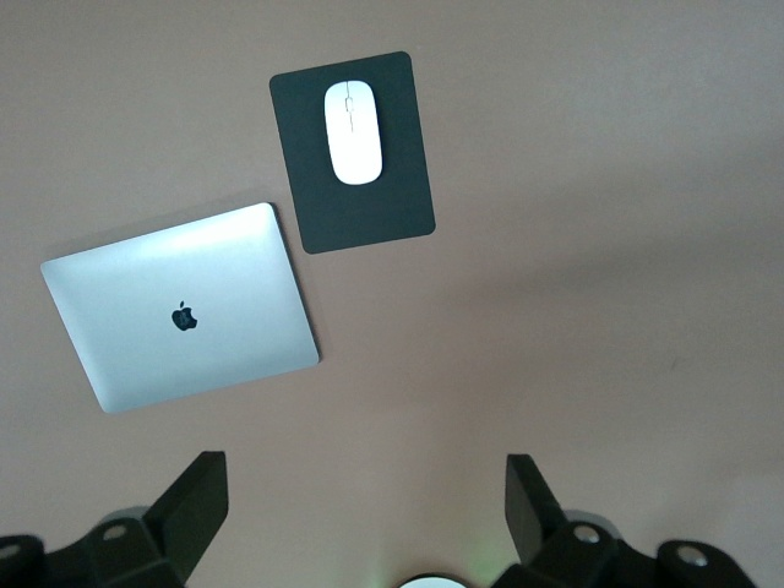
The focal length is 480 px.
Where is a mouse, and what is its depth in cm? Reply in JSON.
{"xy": [349, 101], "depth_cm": 53.0}
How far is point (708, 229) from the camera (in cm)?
58.1
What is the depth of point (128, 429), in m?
0.647
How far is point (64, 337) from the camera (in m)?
0.616
